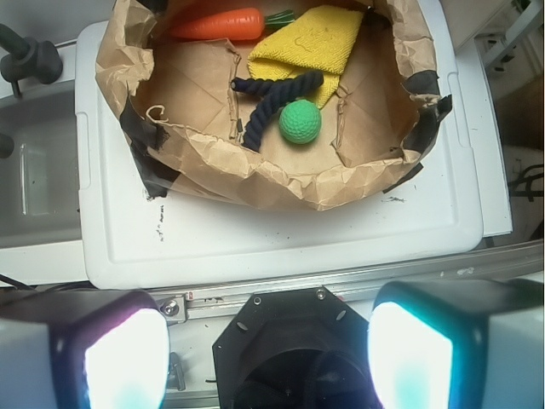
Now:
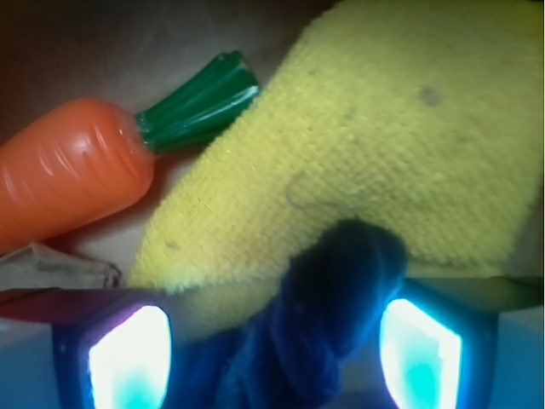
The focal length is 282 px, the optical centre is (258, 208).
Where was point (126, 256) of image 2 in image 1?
[244, 54]
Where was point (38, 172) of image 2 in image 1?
[239, 20]
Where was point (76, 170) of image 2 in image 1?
[248, 22]
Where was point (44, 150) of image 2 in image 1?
[242, 15]
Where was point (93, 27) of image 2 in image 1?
out of view
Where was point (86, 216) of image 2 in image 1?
[244, 35]
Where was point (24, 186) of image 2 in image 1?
[234, 21]
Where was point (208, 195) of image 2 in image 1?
[276, 37]
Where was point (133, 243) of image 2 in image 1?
[247, 52]
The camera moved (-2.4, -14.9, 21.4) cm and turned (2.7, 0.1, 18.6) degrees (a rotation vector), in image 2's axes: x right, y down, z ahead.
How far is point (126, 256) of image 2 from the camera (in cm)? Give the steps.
Same point in image 1: (244, 54)
Lens distortion: small
With the camera's turn undone = (244, 54) rotated by (-2.7, -0.1, -18.6) degrees = (199, 83)
Shift in y = 83 - 256 = -173 px
Pixels from centre = 83 - 208 = -125 px
Depth = (focal length * move down - pixels from centre * move ahead) / shift = (282 * (-14.9) - (-125) * 21.4) / (-173) = (-4201.8 - (-2675)) / (-173) = -1526.8 / (-173) = 8.8 cm
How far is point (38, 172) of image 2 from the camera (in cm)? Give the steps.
Same point in image 1: (239, 20)
Lens distortion: too large to triangulate
Depth by eye ~ 6.2 cm
